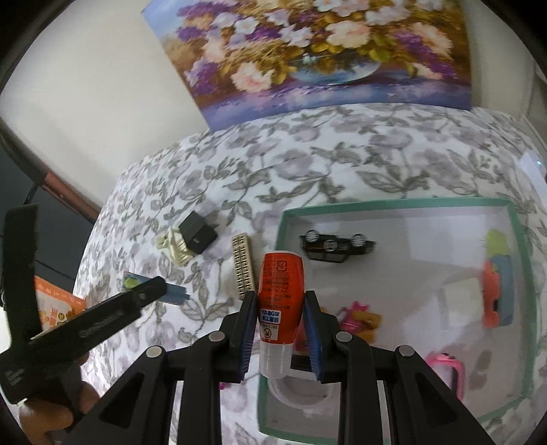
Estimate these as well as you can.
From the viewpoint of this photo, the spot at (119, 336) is 11.1 inches away.
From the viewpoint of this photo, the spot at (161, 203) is 15.4 inches away.
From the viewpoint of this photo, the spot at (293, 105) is 14.1 inches away.
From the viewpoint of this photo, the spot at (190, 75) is 12.7 inches away.
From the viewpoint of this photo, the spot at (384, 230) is 8.1 inches away.
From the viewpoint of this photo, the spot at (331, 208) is 8.5 inches away.
